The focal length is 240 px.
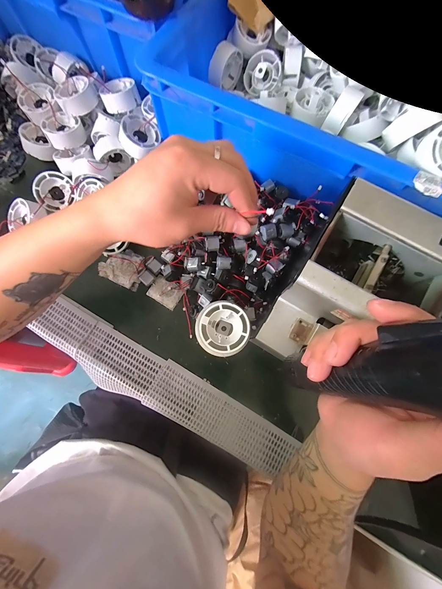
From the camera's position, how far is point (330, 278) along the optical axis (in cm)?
21.5

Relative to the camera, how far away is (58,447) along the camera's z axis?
14.47 inches

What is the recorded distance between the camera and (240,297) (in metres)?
0.338

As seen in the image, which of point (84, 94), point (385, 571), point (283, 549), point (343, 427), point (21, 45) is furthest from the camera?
point (385, 571)

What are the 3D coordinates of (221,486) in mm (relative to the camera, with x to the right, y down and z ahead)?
(1, 349, 444)

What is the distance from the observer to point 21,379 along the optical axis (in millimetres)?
1061

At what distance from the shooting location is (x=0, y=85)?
0.390 m

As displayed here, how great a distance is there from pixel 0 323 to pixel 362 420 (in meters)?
0.318

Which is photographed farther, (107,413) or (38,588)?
(107,413)

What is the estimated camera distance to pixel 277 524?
0.255m

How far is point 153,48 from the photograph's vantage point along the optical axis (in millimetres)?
283

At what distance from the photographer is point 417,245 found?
221mm

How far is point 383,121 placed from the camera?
289mm

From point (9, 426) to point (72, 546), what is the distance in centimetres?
109.7

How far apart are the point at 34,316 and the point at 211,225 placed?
0.703 feet

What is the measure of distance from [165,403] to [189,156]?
30.0 cm

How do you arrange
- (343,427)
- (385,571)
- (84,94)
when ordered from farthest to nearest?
(385,571) → (84,94) → (343,427)

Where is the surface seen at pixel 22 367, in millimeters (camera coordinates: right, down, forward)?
(-706, 262, 872)

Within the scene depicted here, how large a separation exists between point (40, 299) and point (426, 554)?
530 mm

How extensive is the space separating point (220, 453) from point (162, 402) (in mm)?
206

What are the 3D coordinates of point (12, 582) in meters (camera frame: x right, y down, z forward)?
(-0.150, 0.207, 0.176)

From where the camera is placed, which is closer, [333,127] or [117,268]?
[333,127]

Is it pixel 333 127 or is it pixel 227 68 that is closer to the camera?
pixel 333 127
